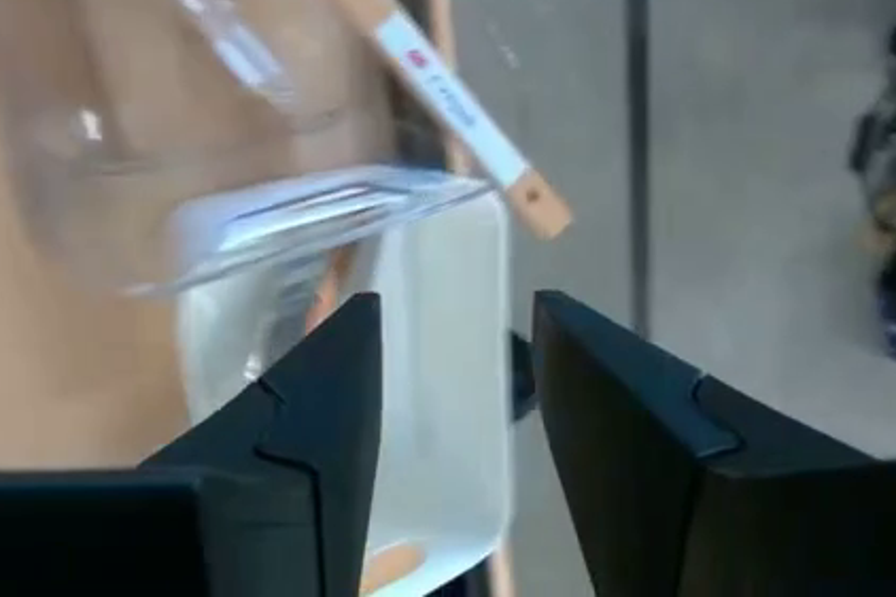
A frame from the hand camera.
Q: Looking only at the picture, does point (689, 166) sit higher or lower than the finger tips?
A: Point (689, 166) is higher in the picture.
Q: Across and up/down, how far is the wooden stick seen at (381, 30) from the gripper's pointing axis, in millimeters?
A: Move the gripper 19 mm to the left and 29 mm up.
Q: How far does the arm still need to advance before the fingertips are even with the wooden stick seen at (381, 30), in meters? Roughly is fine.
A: Estimated 0.15 m.
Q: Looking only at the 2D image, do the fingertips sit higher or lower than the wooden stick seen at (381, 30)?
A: The fingertips are lower in the 2D image.
